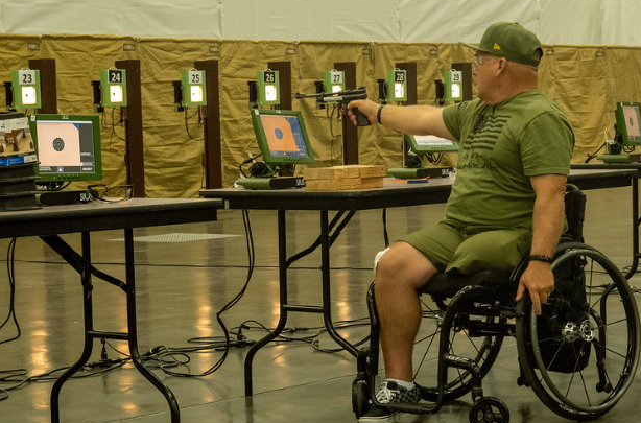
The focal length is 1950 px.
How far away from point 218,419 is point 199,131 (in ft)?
54.7

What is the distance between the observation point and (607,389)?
699 cm

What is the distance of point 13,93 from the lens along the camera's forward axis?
18.5 meters

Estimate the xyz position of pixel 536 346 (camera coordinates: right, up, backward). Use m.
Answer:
(0.66, -0.41, -5.96)

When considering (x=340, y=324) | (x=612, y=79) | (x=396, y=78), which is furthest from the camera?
(x=612, y=79)

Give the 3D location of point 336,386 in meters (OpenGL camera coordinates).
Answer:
(0.06, -0.68, -7.55)

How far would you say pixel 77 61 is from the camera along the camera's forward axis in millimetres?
21360

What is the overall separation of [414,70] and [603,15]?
945cm

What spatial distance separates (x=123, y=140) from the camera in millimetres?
22002

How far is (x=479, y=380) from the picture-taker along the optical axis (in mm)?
6138

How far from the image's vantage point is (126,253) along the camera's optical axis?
21.7ft

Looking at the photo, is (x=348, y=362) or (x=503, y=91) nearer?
(x=503, y=91)

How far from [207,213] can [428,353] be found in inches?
85.2

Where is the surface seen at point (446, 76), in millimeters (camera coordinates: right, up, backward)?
(1405, 1504, -21746)

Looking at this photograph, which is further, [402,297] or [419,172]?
[419,172]

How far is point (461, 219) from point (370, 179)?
1.24m

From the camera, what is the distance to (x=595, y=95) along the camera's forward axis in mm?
30695

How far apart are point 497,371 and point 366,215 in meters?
14.4

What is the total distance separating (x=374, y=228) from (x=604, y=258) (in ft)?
42.5

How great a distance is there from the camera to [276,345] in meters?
9.27

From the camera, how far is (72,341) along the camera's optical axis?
9638 mm

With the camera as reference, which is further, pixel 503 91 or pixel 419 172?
pixel 419 172

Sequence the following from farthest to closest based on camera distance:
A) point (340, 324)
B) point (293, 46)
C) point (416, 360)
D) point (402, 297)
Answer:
1. point (293, 46)
2. point (340, 324)
3. point (416, 360)
4. point (402, 297)
